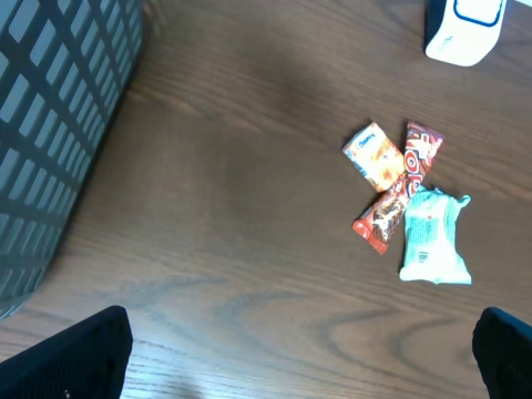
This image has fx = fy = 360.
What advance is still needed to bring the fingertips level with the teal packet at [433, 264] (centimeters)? 30.3
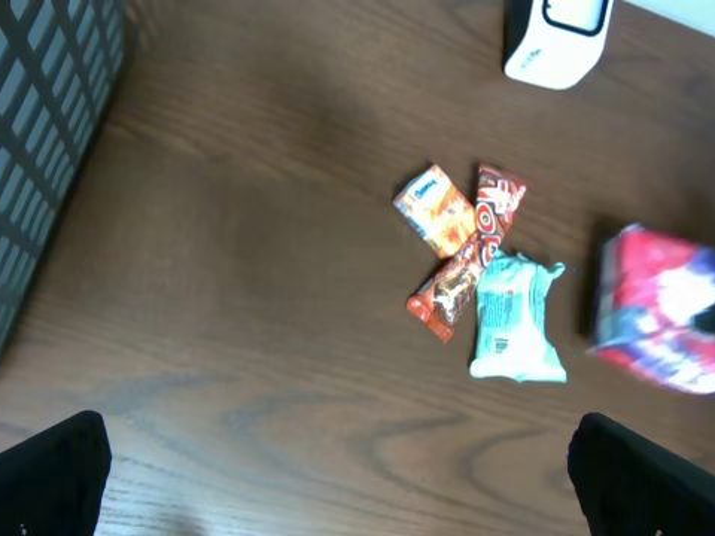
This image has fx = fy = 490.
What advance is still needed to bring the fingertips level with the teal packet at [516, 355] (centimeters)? 28.3
